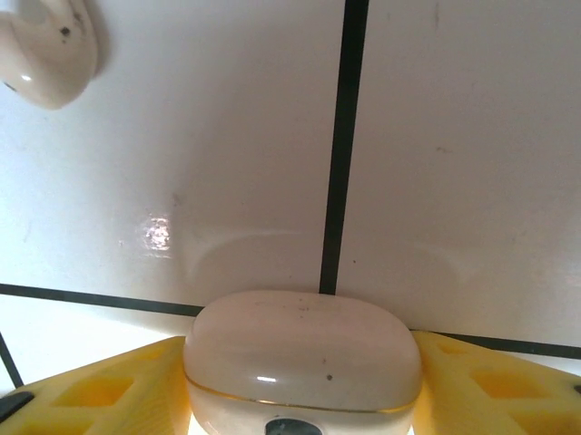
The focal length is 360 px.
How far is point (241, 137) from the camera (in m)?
0.07
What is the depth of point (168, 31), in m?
0.07
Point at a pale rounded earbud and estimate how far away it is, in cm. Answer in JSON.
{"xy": [41, 45], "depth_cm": 6.0}
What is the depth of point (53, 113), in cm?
7.5
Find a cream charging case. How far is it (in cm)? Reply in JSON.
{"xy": [304, 340], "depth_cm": 7.2}
